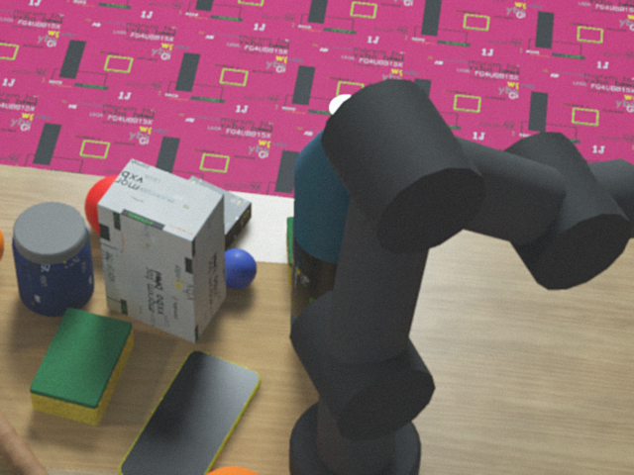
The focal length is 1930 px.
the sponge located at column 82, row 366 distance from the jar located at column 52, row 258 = 0.10 m
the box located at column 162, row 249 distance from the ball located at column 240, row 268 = 0.13 m
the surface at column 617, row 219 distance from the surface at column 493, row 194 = 0.14 m
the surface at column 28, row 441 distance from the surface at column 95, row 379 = 0.08 m
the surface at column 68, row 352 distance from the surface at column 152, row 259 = 0.12 m
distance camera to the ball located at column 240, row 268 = 1.88 m
